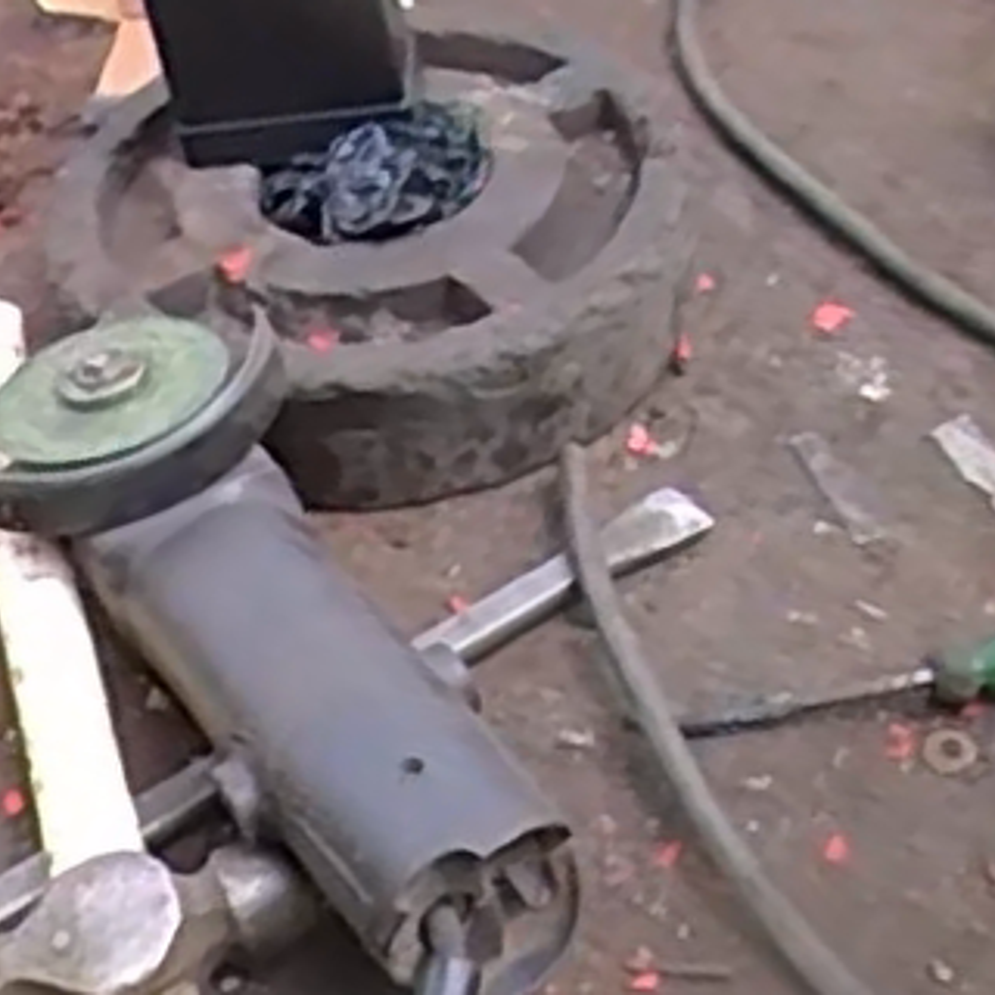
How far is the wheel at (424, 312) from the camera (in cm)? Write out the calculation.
Edge pixels: (42, 250), (695, 250)
Real size ~ 25.4 cm
Size in the image = 695 - 42 = 653 px
Focal length ~ 1770 px
Depth = focal length * real size / size in the image = 1770 * 25.4 / 653 = 68.8 cm
